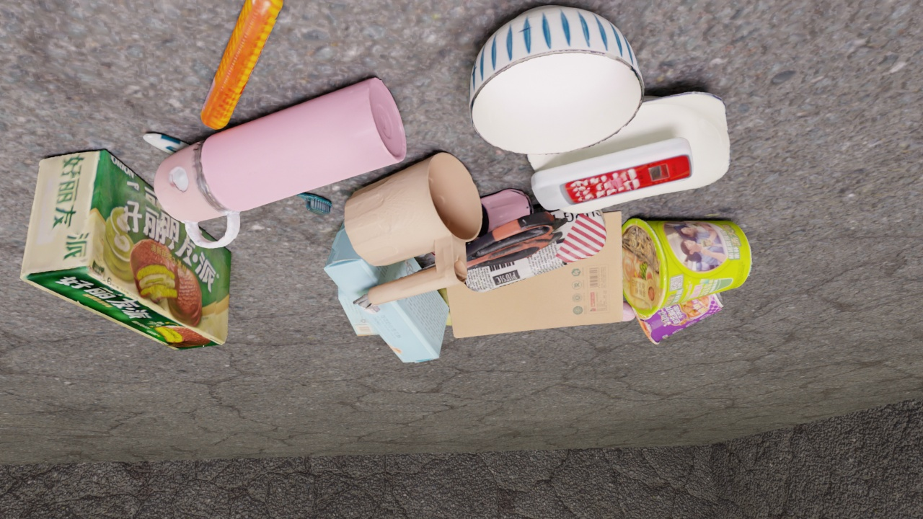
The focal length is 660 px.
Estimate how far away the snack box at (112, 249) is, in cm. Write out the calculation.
Endpoints: (33, 202), (229, 291)
Physical span ≈ 21.0 cm
Span in pixels = √((229 − 33)² + (291 − 202)²) = 215 px
Distance from the camera = focal length × physical span ÷ span in pixels = 660 × 21.0 ÷ 215 = 64.5 cm
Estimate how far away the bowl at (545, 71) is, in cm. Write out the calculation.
Endpoints: (470, 81), (643, 81)
Physical span ≈ 11.9 cm
Span in pixels = 643 − 470 = 173 px
Distance from the camera = focal length × physical span ÷ span in pixels = 660 × 11.9 ÷ 173 = 45.4 cm
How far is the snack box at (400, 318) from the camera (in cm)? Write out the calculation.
Endpoints: (329, 255), (443, 334)
Physical span ≈ 15.4 cm
Span in pixels = √((443 − 329)² + (334 − 255)²) = 139 px
Distance from the camera = focal length × physical span ÷ span in pixels = 660 × 15.4 ÷ 139 = 73.1 cm
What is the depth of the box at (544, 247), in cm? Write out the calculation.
Endpoints: (467, 267), (604, 221)
Physical span ≈ 15.3 cm
Span in pixels = √((604 − 467)² + (267 − 221)²) = 145 px
Distance from the camera = focal length × physical span ÷ span in pixels = 660 × 15.3 ÷ 145 = 69.6 cm
